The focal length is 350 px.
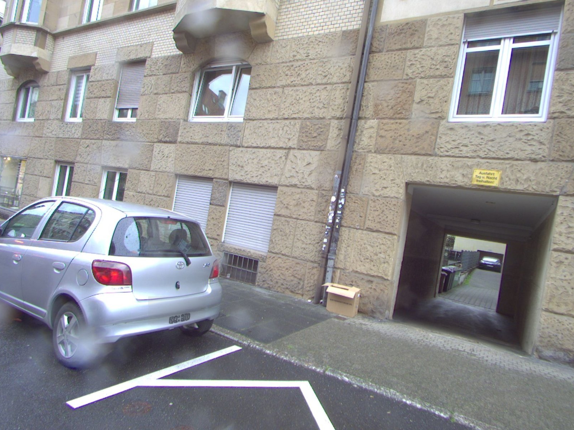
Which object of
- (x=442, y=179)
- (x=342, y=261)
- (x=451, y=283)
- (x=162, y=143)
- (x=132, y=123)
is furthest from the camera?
(x=451, y=283)

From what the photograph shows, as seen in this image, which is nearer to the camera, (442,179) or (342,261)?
(442,179)

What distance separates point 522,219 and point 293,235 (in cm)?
578

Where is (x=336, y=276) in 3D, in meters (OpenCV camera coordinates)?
(0.94, 1.12, 6.66)

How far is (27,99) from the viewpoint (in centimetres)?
1546

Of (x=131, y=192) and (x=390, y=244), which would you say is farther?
(x=131, y=192)

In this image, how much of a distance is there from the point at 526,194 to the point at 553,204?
918mm

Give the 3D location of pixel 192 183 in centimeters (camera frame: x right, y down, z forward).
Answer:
(-242, -77, 917)

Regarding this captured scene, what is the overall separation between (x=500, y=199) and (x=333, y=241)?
304cm

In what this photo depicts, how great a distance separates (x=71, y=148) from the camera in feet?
40.0

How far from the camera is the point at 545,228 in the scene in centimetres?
646

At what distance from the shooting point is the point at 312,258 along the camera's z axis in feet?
22.8

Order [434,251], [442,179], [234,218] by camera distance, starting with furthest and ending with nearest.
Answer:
[434,251] > [234,218] > [442,179]

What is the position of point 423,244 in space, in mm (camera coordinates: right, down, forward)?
(4339, 893, 11060)

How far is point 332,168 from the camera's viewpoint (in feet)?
22.8

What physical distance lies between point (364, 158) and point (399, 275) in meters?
2.22

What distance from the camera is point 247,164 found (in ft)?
26.4

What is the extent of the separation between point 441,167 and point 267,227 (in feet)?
12.1

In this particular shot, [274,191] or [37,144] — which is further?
[37,144]

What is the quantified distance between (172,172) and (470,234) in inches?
444

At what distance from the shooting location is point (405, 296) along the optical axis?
388 inches

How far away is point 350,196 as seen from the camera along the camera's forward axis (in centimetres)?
667

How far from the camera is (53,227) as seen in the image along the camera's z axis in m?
3.86
